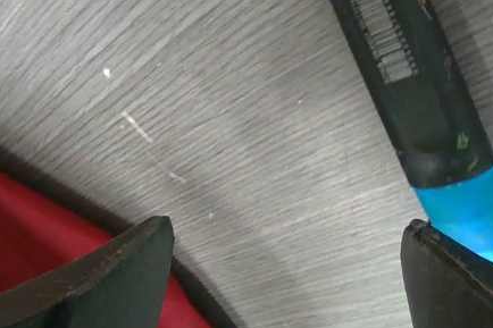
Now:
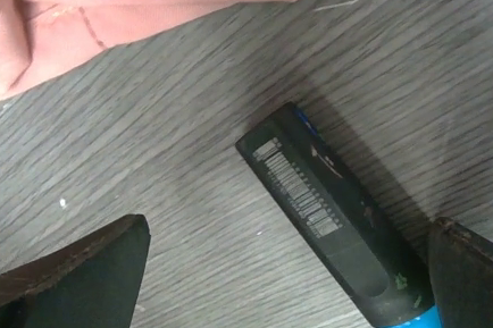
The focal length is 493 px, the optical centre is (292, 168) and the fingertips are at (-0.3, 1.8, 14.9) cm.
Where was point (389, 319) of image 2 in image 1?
[437, 179]
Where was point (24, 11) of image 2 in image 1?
out of view
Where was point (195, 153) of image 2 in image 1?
[237, 16]
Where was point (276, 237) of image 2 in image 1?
[318, 104]
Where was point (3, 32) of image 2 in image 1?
out of view
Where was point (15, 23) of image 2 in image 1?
out of view
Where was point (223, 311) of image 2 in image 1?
[261, 183]
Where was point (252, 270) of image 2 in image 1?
[291, 141]
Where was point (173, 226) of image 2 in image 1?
[214, 95]
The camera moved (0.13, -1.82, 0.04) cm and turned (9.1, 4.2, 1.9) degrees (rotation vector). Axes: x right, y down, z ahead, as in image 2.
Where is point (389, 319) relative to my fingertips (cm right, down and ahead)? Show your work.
In image 1: (437, 179)
Lens distortion: small
Corrected for the turn = (437, 179) rotated by (-9.1, -4.2, -1.9) degrees = (402, 253)
Shift in y = 253 - 319 = -66 px
Pixels from centre = 253 - 168 = 85 px
Depth = (focal length * move down - pixels from centre * move ahead) / shift = (493 * (-1.82) - 85 * 0.04) / (-66) = (-897.26 - 3.4) / (-66) = -900.66 / (-66) = 13.6 cm
Right of the camera = (x - centre x) * depth / focal length = (389 - 292) * 13.6 / 493 = 2.7 cm
Down from the camera = (y - centre y) * depth / focal length = (319 - 168) * 13.6 / 493 = 4.2 cm
From the fingertips = (right, down, depth) - fingertips = (2.7, 4.2, 13.6) - (-0.3, 1.8, 14.9) = (3.0, 2.4, -1.3) cm
Between the fingers? maybe
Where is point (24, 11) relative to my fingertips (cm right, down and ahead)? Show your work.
In image 1: out of view, so can't triangulate
Depth by eye: about 15.7 cm
Right of the camera = (x - centre x) * depth / focal length = (24 - 292) * 15.7 / 493 = -8.5 cm
Down from the camera = (y - centre y) * depth / focal length = (11 - 168) * 15.7 / 493 = -5.0 cm
From the fingertips = (right, down, depth) - fingertips = (-8.5, -5.0, 15.7) - (-0.3, 1.8, 14.9) = (-8.2, -6.8, 0.8) cm
Between the fingers? no
